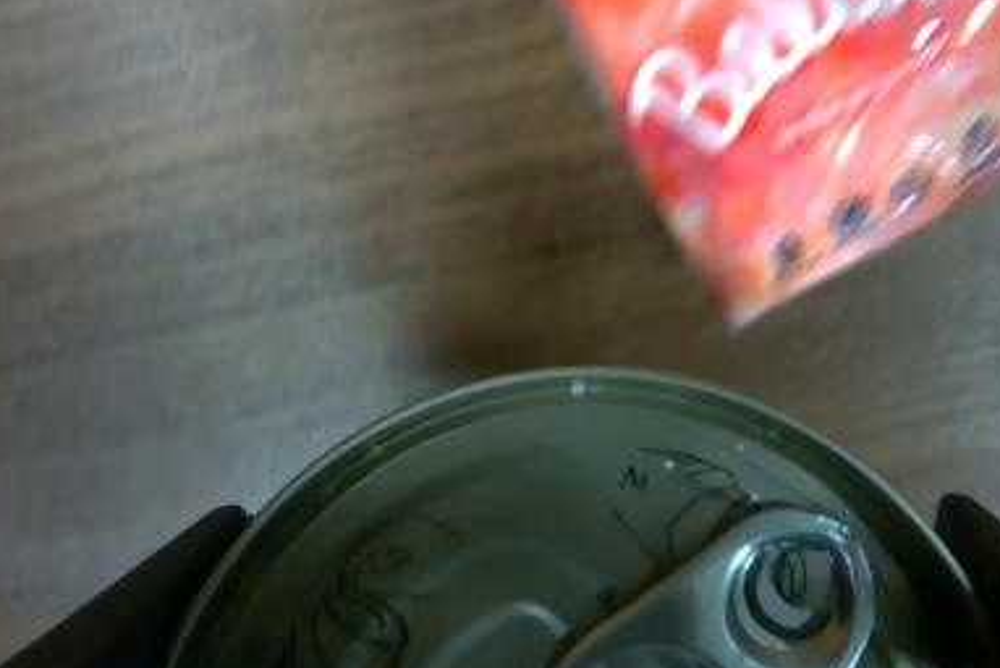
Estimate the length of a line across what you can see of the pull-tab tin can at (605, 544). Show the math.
Physical size ≈ 6.4 cm
Endpoints: (239, 544), (938, 544)
Apparent size = 938 − 239 = 699 px
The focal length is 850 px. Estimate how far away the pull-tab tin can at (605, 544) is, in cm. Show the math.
Depth = focal length × physical size / apparent size = 850 × 6.4 / 699 = 7.8 cm
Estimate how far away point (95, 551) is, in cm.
13.7
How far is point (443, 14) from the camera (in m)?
0.114
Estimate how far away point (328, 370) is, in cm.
13.0
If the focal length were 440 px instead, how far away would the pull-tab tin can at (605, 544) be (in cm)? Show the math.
Depth = focal length × physical size / apparent size = 440 × 6.4 / 699 = 4.0 cm
